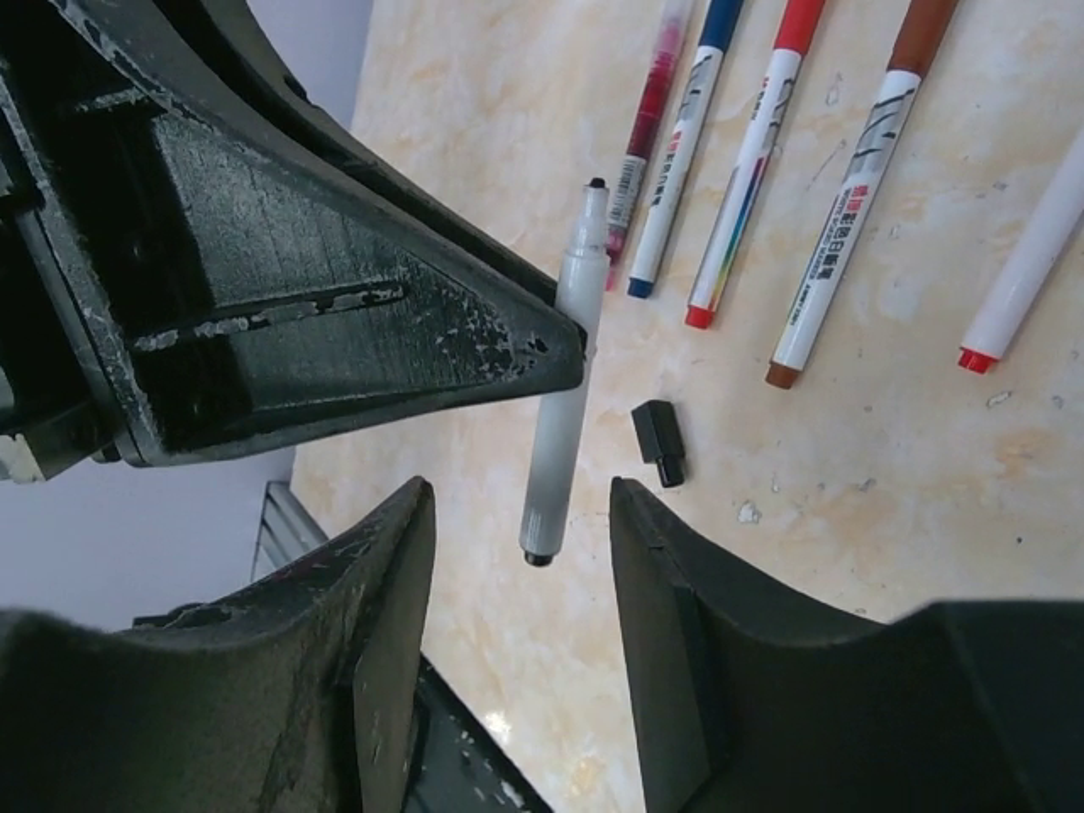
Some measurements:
Which way does the black cap at pixel column 652, row 419 have to go in the picture to reach the red pen cap at pixel column 803, row 33? Up or down?
[A] up
[B] down
[A]

Which way should someone move the red pen cap at pixel column 803, row 33 so it appears centred left-to-right in the photo, with the camera unchanged?
[A] left
[B] right
[A]

